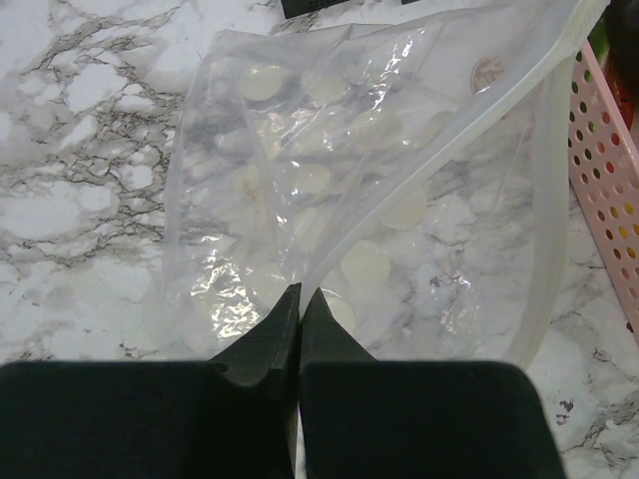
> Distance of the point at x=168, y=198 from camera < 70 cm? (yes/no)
Yes.
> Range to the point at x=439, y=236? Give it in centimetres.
31.7
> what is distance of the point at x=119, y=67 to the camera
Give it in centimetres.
35.3
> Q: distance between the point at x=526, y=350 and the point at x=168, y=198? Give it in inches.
12.5
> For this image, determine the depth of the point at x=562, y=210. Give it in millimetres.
307
